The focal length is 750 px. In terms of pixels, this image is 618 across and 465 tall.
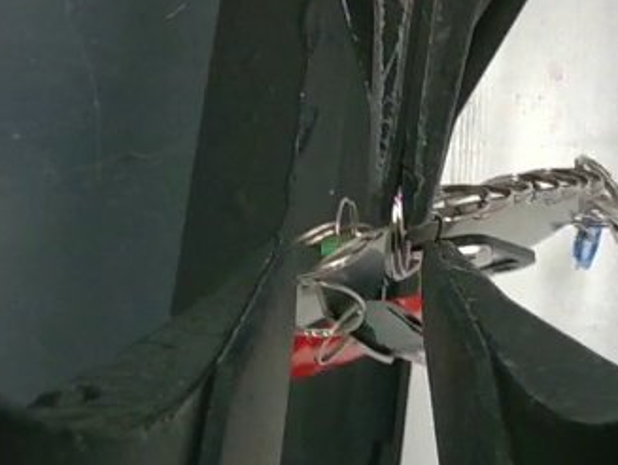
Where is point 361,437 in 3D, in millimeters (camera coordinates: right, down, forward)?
(31, 117, 438)

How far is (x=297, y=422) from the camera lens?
45.2 centimetres

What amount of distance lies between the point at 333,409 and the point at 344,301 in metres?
0.306

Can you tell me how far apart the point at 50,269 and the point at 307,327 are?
410 millimetres

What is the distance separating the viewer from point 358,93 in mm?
462

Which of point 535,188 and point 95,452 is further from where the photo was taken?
point 535,188

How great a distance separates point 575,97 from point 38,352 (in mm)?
383

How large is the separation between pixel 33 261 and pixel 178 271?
0.113 meters

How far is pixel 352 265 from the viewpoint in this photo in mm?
149

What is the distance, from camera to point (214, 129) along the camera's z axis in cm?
49.4

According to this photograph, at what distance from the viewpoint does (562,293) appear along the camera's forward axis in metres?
0.407

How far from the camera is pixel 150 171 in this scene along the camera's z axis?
1.665 ft

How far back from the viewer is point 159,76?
514 millimetres

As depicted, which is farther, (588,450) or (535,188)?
(535,188)

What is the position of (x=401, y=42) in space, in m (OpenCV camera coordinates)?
(0.017, -0.035, 0.135)

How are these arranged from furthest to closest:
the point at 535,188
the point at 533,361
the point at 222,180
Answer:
the point at 222,180
the point at 535,188
the point at 533,361

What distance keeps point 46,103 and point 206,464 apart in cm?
52.3

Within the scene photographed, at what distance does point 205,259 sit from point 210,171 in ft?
0.189

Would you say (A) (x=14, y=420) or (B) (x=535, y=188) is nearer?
(A) (x=14, y=420)

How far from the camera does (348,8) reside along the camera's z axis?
176 millimetres

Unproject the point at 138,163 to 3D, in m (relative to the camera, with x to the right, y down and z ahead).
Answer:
(-0.114, -0.048, 0.511)

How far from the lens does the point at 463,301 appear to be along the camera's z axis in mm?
106

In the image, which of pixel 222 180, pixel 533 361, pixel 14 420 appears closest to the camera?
pixel 14 420
